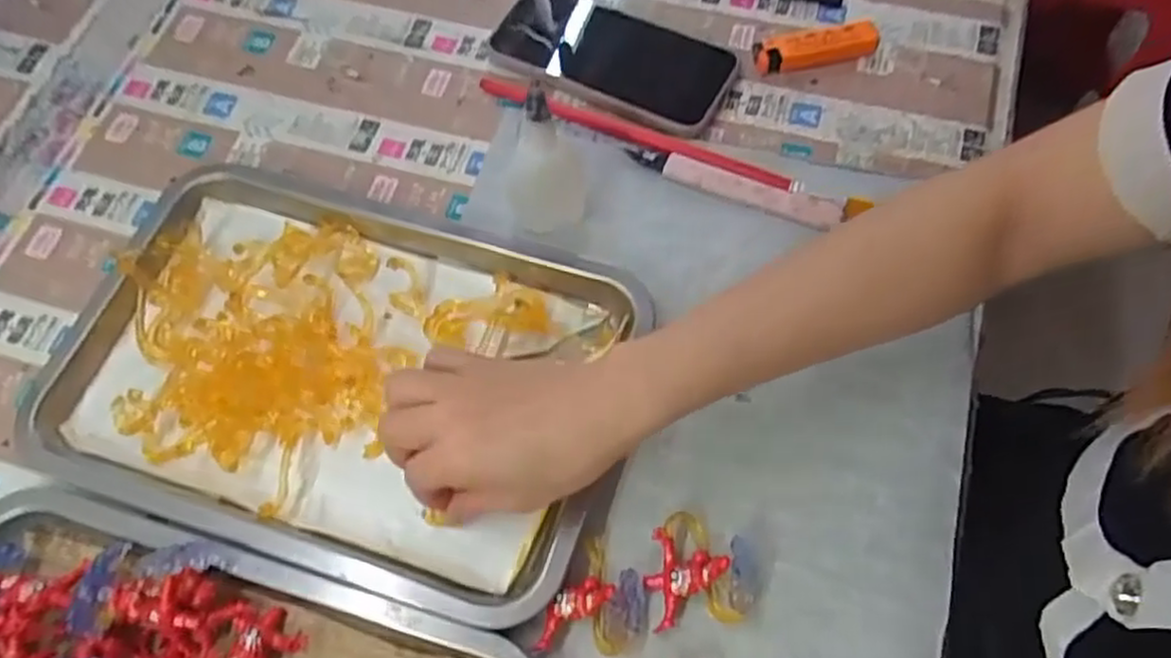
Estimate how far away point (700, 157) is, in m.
0.459
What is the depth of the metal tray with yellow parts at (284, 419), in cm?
40.8
